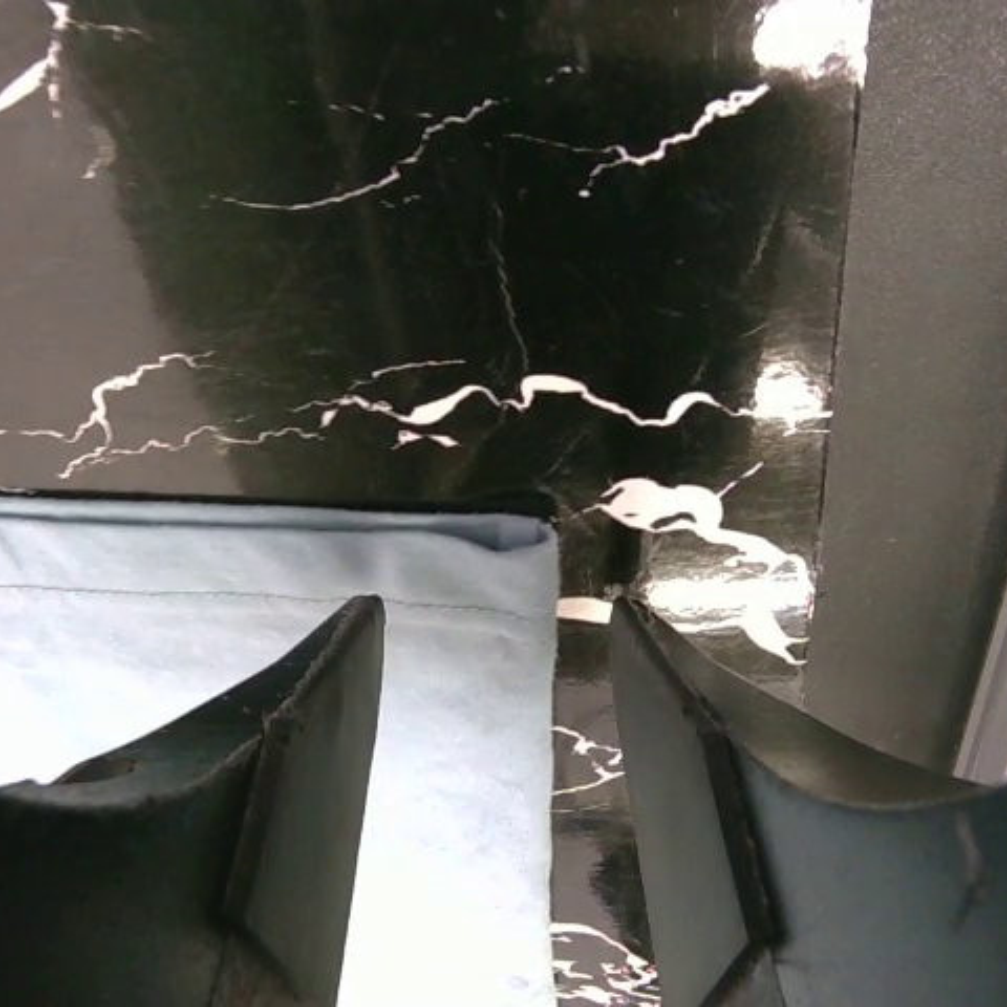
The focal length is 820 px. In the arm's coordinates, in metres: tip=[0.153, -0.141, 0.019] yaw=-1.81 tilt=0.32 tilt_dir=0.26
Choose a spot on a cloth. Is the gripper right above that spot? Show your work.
Cloth: at (7, 638)
Spot straight below the gripper: (501, 589)
Gap right in the picture ≈ -0.114 m
Gap up in the picture ≈ -0.027 m
Picture right, in the arm's axes = (cos(yaw), sin(yaw)) = (cos(-1.81), sin(-1.81)) = (-0.237, -0.972)
Picture up, in the arm's axes = (-sin(yaw), cos(yaw)) = (0.972, -0.237)
Move = gap right × picture right + gap up × picture up = -0.114 × (-0.237, -0.972) + (-0.027) × (0.972, -0.237) = (0.001, 0.117) m
Goal = tip + move = (0.153, -0.141) + (0.001, 0.117) = (0.154, -0.024) m
Distance to move = √(0.001² + 0.117²) = 0.117 m
Lined up (within 0.02 m)? 0.117 ≥ 0.02, so no
